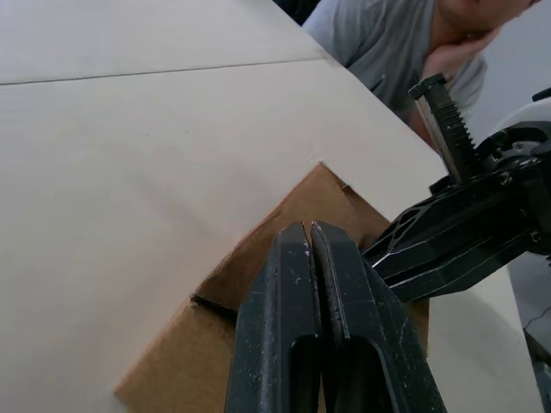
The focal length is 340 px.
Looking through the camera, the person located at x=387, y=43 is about 66 cm away.
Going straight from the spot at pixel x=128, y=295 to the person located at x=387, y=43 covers 70 cm.
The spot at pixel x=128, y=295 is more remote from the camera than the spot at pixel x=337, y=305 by 6 cm.
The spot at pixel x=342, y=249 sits 7 cm from the camera.
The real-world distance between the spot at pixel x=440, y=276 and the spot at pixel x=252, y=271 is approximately 6 cm.
